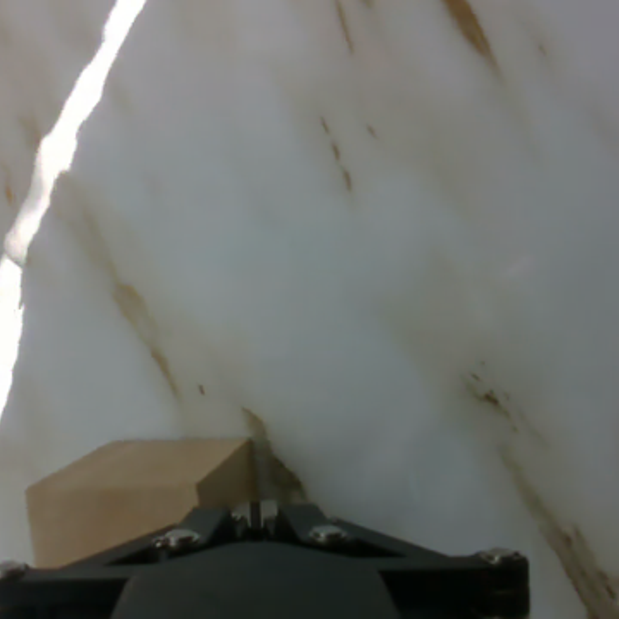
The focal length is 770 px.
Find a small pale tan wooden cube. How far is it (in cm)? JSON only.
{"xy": [126, 492], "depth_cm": 23.4}
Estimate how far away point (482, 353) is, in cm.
27.1
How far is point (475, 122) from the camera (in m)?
0.266
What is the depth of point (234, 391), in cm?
29.5
